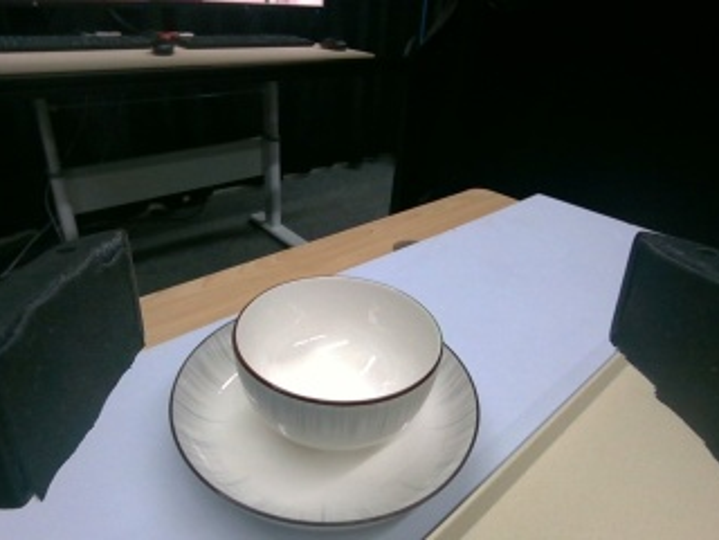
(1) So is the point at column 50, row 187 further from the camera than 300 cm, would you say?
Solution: No.
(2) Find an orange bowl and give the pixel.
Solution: Not found.
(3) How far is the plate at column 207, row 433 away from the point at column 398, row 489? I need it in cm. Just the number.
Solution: 11.3
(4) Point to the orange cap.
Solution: Not visible.
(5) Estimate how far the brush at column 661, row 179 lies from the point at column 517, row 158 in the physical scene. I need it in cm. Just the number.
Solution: Not in frame.
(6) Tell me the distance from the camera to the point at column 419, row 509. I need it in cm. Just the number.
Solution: 25.8
